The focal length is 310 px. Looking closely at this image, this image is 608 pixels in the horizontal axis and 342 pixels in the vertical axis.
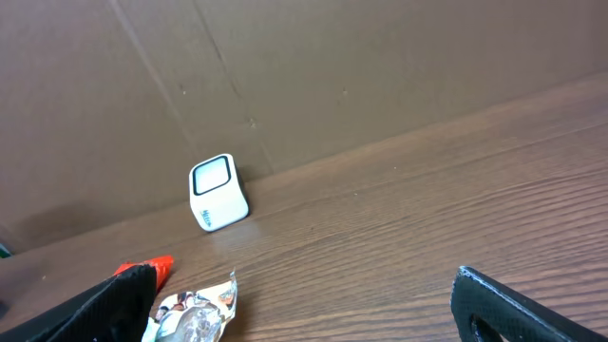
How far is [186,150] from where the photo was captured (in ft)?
2.177

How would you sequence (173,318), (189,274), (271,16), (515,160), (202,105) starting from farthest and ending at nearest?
1. (202,105)
2. (271,16)
3. (189,274)
4. (515,160)
5. (173,318)

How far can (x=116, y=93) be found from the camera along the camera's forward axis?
0.618 metres

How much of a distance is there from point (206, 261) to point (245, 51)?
0.368m

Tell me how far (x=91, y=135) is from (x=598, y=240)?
833 millimetres

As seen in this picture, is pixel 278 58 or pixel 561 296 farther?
pixel 278 58

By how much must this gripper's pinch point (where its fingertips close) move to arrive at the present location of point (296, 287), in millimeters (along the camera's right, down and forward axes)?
(-5, 99, 256)

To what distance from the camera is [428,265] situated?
309 mm

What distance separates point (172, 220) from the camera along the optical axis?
2.112 feet

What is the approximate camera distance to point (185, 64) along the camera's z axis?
578 millimetres

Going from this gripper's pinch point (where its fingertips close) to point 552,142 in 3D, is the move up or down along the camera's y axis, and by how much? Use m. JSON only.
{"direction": "up", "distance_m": 0.070}

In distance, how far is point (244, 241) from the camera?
0.472 metres

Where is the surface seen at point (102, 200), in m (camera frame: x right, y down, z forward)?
(-0.488, 0.076, 0.750)

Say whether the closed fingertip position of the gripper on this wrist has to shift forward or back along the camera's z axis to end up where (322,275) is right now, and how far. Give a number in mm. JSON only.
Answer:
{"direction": "forward", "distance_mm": 256}

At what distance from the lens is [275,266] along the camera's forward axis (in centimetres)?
39.6

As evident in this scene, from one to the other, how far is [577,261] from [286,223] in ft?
1.101

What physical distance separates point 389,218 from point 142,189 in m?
0.589

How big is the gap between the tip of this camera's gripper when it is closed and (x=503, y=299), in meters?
0.053

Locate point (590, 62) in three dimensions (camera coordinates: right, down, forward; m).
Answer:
(0.491, -0.183, 0.519)

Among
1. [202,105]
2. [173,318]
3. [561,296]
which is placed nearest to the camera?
[561,296]

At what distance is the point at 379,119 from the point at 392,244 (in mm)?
307

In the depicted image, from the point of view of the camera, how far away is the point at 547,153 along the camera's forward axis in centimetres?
39.1

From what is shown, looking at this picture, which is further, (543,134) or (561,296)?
(543,134)

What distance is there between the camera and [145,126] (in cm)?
64.6

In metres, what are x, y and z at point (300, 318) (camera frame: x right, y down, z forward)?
(-0.001, 0.151, 0.311)

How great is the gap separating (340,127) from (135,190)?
0.501m
